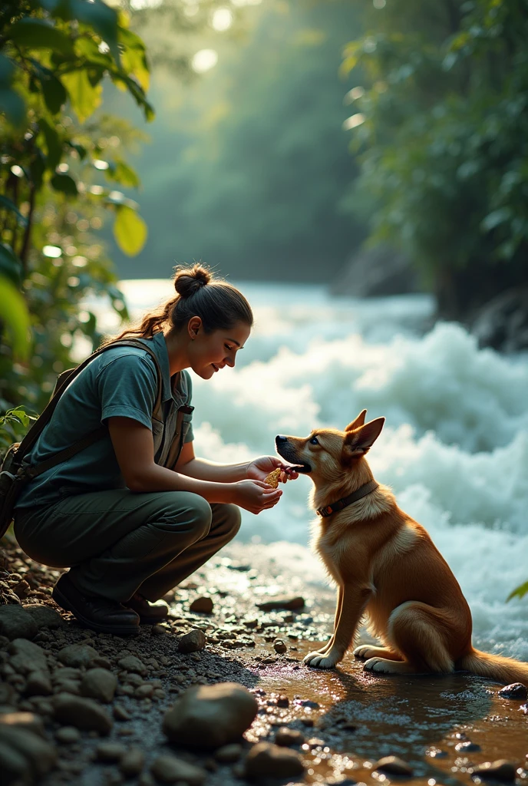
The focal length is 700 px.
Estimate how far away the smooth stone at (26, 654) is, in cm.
229.9
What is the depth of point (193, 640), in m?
2.891
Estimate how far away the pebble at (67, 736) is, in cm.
191.4
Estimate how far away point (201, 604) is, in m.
3.547
